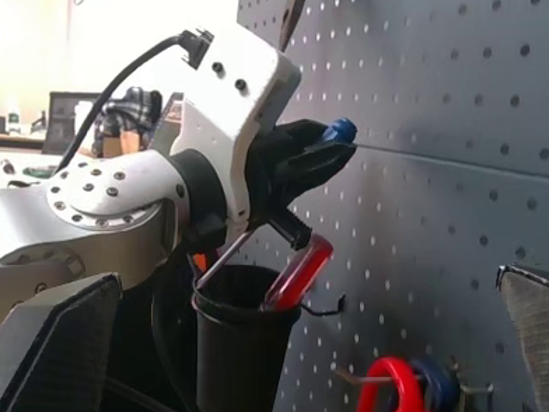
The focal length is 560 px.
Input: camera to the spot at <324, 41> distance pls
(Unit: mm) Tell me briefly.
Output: Somewhere near 433 mm.
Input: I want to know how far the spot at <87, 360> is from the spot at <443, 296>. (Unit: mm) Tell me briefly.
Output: That's roughly 248 mm.
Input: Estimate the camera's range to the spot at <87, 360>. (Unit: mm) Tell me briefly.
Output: 86 mm, roughly.
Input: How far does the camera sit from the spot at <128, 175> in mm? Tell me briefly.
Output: 259 mm.
